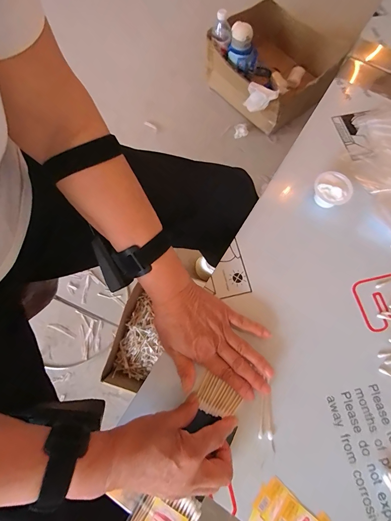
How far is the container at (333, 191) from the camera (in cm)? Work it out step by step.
Opposite edges: (313, 190), (353, 190)
True size ~ 6.0 cm
Size in the image = 353 - 313 = 40 px
Focal length ~ 290 px
Distance = focal length * true size / size in the image = 290 * 6.0 / 40 = 43.5 cm
